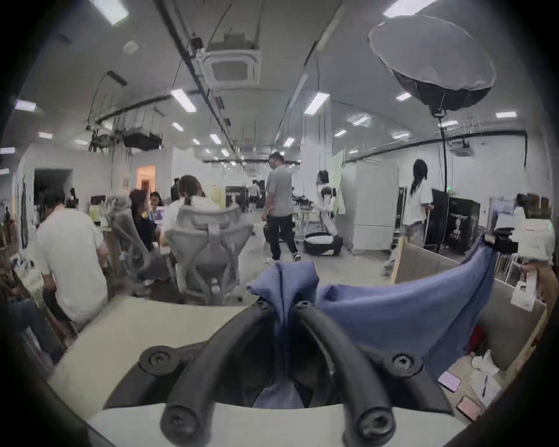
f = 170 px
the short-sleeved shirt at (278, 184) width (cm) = 34.3
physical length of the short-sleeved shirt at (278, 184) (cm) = 68.0
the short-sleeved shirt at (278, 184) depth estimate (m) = 2.155
